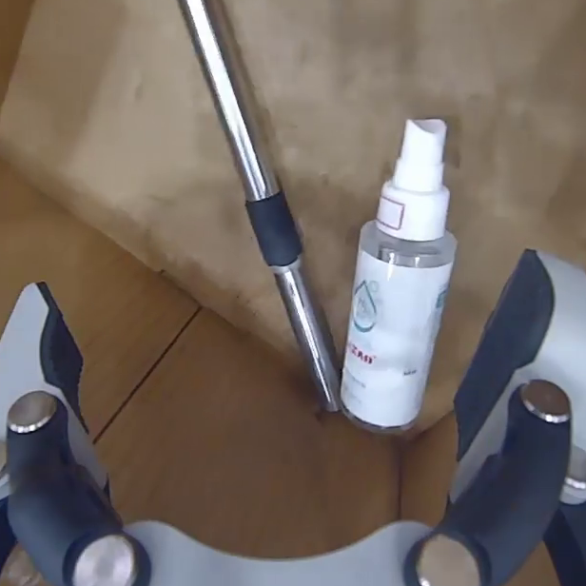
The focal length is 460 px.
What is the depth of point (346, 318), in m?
0.243
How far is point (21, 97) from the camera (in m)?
0.226
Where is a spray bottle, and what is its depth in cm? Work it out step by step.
Pixel: (400, 317)
Edges: (355, 268), (449, 280)
Size in pixels = sqrt((449 - 355)**2 + (280 - 268)**2) = 95 px
Physical size ~ 3.9 cm
Distance = focal length * physical size / size in pixels = 460 * 3.9 / 95 = 18.9 cm
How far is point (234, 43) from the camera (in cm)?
19.4
